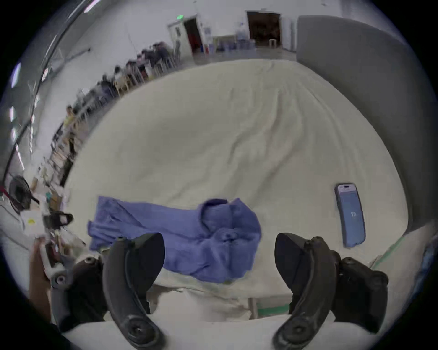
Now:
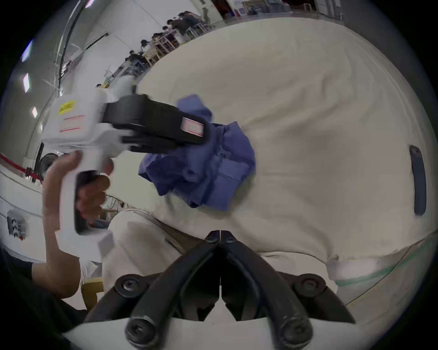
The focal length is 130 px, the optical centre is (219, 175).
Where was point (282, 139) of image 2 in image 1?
[192, 208]
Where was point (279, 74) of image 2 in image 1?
[202, 144]
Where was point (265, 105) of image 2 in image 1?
[184, 178]
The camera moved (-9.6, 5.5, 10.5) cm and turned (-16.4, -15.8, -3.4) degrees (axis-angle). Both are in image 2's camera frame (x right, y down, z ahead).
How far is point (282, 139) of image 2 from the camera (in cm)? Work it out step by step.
In image 1: (192, 208)
Lens distortion: too large to triangulate
Estimated depth ≈ 21.6 cm
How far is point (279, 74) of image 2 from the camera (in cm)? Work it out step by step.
In image 1: (202, 144)
Lens distortion: too large to triangulate
Estimated depth ≈ 24.4 cm
